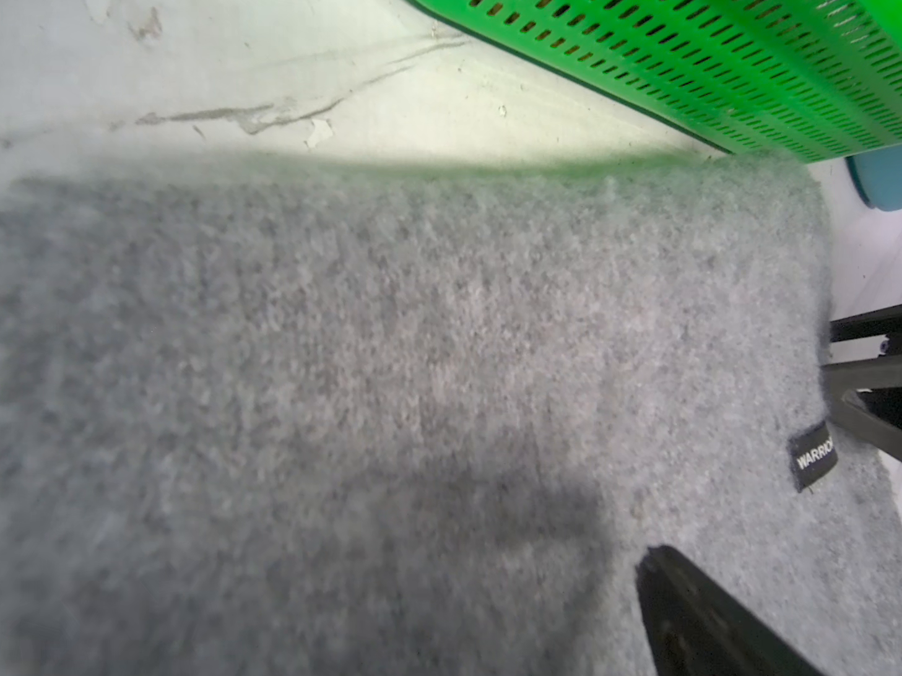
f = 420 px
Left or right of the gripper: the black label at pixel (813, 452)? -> right
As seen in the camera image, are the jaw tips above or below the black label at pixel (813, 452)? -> below
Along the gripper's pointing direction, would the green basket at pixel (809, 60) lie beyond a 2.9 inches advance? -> yes
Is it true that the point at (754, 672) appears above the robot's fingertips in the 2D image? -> no
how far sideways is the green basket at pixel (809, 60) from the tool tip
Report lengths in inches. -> right: 5.2 inches
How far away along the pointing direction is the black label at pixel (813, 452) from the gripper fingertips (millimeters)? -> around 77 millimeters
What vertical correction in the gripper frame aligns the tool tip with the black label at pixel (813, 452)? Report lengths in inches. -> down: 1.5 inches
